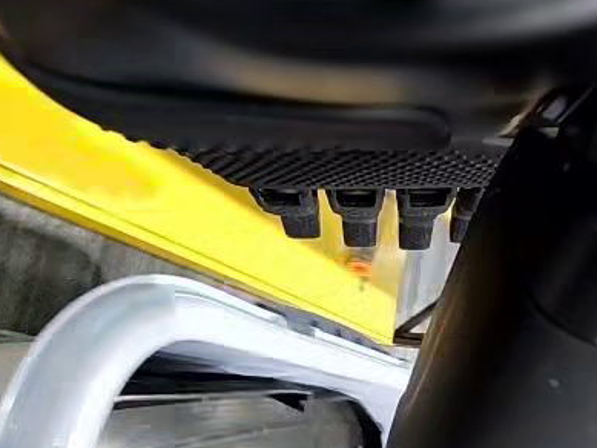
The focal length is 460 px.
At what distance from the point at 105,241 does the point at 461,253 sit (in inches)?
27.78

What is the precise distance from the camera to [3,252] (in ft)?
2.059

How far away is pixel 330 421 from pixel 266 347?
160mm

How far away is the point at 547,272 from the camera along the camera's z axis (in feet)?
0.183

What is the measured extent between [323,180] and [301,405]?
12.01 inches

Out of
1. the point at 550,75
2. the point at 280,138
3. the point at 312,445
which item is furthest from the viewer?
the point at 312,445

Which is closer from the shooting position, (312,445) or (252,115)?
(252,115)

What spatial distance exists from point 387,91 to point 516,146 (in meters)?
0.020

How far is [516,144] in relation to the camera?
0.200 feet

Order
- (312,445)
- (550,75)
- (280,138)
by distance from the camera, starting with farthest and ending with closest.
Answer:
(312,445), (280,138), (550,75)

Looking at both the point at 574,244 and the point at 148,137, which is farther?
the point at 148,137

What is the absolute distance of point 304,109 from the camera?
64mm

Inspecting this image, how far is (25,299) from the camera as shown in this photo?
0.639 metres

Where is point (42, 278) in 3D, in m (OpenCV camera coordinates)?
(-0.312, 0.072, 0.655)

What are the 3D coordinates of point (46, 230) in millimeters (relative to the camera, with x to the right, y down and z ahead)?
(-307, 13, 662)

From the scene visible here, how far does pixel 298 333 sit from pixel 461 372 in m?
0.228

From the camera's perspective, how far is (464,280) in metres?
0.068

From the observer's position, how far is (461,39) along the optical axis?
0.165 feet

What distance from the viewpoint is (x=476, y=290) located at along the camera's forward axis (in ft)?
0.211

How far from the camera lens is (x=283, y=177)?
93 millimetres

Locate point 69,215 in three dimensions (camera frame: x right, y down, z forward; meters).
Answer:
(-0.225, -0.005, 0.532)
